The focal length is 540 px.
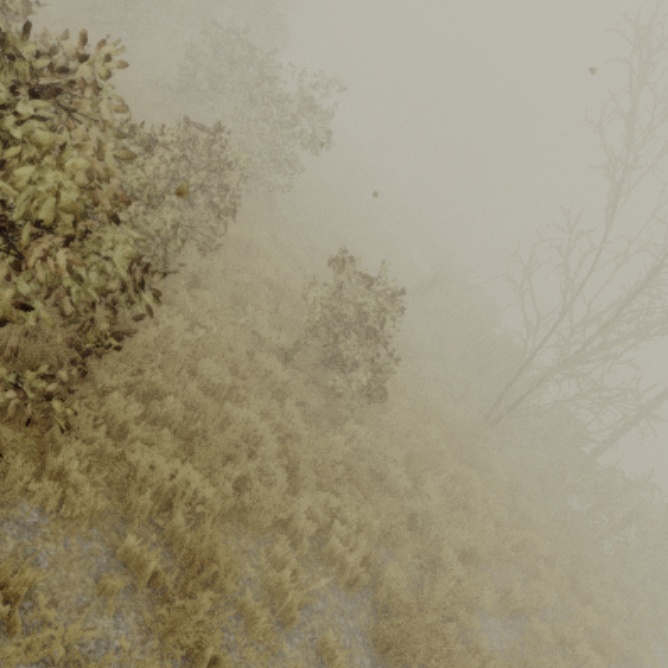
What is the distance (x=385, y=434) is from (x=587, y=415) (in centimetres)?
2895

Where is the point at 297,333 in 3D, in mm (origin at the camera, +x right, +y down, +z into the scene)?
(-828, -57, 11704)

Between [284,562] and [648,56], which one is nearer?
[284,562]

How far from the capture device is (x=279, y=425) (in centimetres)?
835

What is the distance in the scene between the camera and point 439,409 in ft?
40.2

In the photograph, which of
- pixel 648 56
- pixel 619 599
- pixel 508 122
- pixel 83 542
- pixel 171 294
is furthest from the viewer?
pixel 508 122

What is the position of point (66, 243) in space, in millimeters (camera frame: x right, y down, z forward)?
(-2020, -682, 3823)

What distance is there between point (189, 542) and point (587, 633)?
8.54m

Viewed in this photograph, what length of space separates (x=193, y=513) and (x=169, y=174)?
4.66 m

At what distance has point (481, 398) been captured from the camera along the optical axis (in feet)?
57.2

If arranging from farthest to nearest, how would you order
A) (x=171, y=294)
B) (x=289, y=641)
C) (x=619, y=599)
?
(x=619, y=599) → (x=171, y=294) → (x=289, y=641)

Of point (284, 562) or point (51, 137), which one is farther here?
point (284, 562)

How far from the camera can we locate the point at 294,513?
699 centimetres

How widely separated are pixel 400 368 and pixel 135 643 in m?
9.22

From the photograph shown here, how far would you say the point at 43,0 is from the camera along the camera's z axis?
14876mm

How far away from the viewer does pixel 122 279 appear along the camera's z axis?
4.37m

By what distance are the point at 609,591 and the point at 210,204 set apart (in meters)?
11.6

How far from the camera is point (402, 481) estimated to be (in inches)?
370

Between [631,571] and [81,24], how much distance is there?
927 inches

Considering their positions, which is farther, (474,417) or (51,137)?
(474,417)

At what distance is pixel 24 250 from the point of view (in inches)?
153

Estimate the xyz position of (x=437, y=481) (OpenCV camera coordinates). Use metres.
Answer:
(1.80, 2.60, 10.29)
